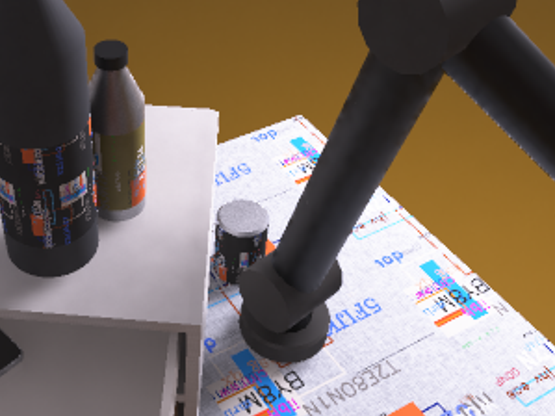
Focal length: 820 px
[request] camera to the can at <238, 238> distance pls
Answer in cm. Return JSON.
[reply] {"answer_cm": 113.6}
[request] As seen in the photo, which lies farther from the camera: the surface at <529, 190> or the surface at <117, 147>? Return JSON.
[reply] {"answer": "surface at <529, 190>"}
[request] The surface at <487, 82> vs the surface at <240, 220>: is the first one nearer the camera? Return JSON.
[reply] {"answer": true}
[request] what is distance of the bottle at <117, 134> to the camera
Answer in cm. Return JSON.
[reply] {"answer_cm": 73.1}
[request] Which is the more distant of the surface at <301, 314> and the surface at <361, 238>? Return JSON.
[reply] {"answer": "surface at <361, 238>"}
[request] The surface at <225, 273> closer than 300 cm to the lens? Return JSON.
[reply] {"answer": true}
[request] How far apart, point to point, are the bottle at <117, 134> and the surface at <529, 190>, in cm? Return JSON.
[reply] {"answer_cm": 232.3}
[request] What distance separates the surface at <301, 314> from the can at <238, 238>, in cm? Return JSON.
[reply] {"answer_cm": 14.5}
